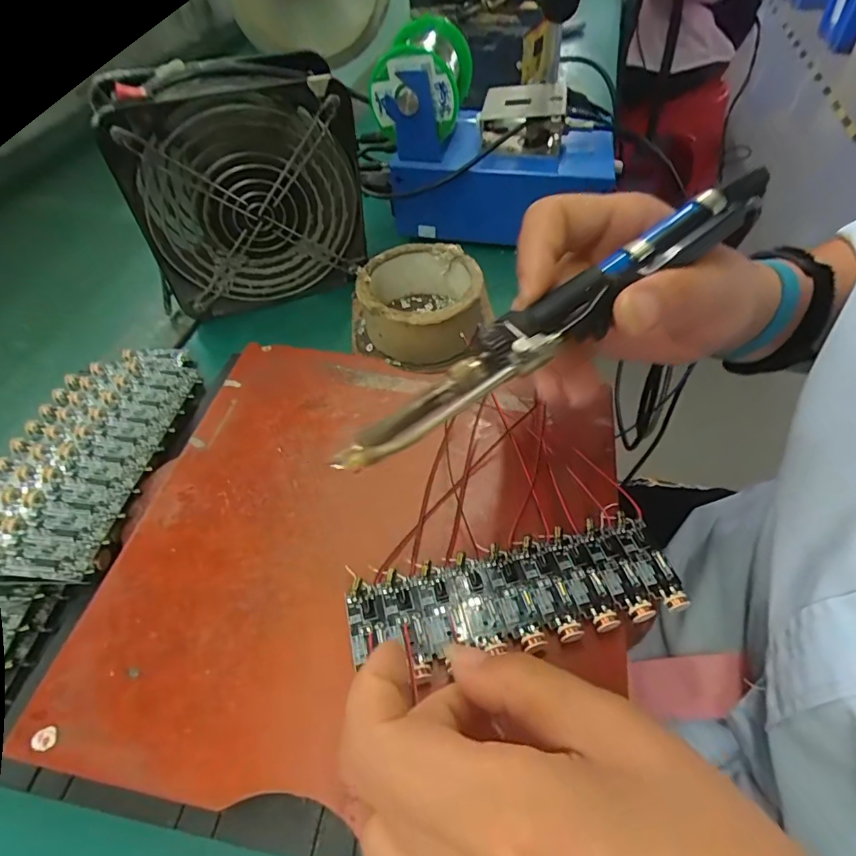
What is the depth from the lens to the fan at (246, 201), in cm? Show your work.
Edge pixels: (96, 143), (357, 143)
Actual size parallel to the image plane ≈ 18.7 cm
Apparent size = 357 - 96 = 261 px
Focal length ≈ 490 px
Depth = focal length × actual size / apparent size = 490 × 18.7 / 261 = 35.1 cm
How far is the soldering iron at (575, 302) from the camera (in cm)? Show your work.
Edge pixels: (331, 464), (763, 194)
Actual size parallel to the image plane ≈ 19.2 cm
Apparent size = √((763 - 331)² + (464 - 194)²) = 509 px
Depth = focal length × actual size / apparent size = 490 × 19.2 / 509 = 18.5 cm
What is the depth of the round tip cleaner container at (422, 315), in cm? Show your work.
Edge pixels: (352, 311), (493, 311)
Actual size parallel to the image plane ≈ 10.3 cm
Apparent size = 493 - 352 = 141 px
Depth = focal length × actual size / apparent size = 490 × 10.3 / 141 = 35.8 cm
